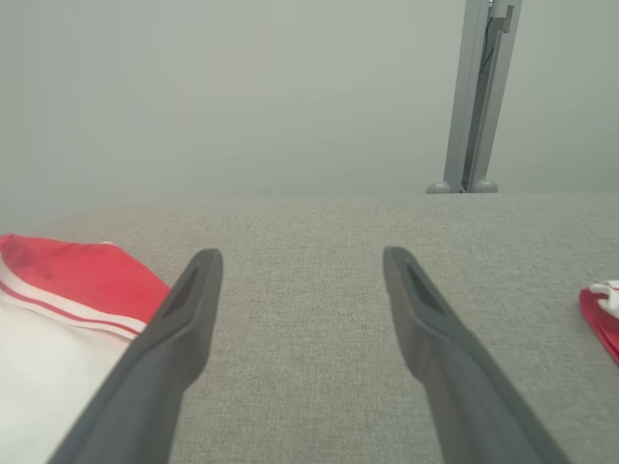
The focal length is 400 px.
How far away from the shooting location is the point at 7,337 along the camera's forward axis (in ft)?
0.63

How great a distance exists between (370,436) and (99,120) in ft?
2.29

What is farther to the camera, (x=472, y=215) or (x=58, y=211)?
(x=58, y=211)

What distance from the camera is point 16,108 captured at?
0.69 metres

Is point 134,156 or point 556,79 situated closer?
point 556,79

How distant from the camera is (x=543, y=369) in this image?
0.21 m

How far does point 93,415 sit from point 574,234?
351 millimetres

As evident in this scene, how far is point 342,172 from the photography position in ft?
2.27

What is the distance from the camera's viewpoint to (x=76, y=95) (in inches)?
26.15

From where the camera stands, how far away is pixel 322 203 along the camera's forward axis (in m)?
0.40

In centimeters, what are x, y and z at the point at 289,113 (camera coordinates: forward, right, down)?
(64.3, -3.3, -18.9)

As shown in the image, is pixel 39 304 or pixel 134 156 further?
pixel 134 156

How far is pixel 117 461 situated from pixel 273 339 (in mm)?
185

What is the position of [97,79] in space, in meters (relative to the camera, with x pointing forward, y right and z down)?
(0.646, -0.344, -0.248)

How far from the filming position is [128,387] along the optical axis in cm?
6.5

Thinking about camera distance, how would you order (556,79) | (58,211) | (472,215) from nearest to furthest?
1. (472,215)
2. (556,79)
3. (58,211)

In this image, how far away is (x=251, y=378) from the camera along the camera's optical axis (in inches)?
8.53

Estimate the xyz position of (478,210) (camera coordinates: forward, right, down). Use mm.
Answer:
(365, 153, -19)

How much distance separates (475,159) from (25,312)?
643 millimetres

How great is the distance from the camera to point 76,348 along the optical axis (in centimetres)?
19.3

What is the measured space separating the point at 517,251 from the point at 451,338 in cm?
25.6

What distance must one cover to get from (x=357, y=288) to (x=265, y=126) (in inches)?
17.86

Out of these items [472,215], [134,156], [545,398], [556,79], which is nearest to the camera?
[545,398]
